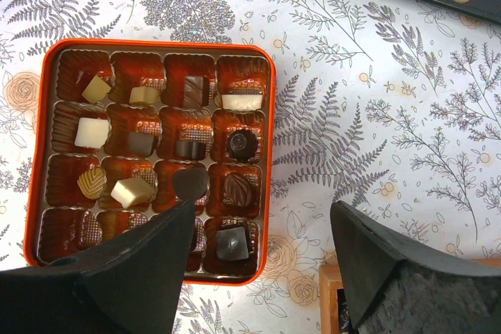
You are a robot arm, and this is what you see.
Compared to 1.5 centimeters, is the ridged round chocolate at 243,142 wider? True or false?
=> True.
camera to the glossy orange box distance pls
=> Approximately 25.7 centimeters.
